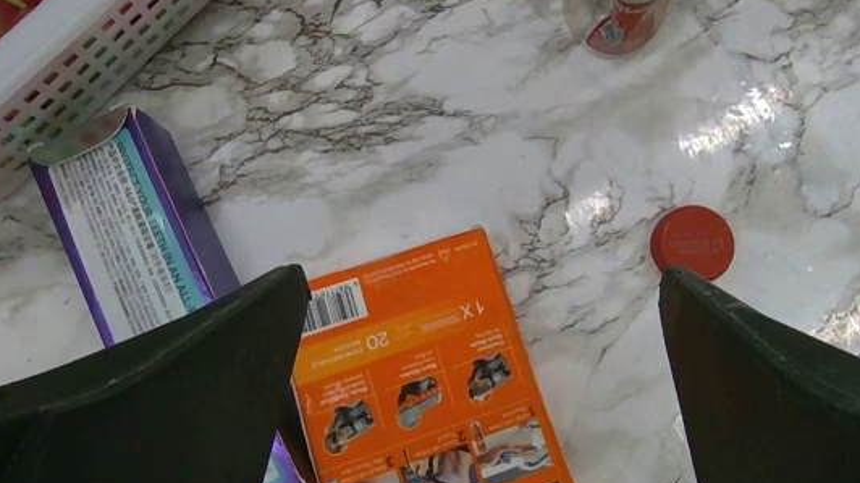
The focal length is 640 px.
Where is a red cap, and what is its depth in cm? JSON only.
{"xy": [692, 241], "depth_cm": 31.2}
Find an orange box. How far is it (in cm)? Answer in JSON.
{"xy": [455, 453], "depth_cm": 26.9}
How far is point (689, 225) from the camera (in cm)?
31.4
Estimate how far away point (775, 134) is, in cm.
34.0
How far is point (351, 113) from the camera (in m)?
0.329
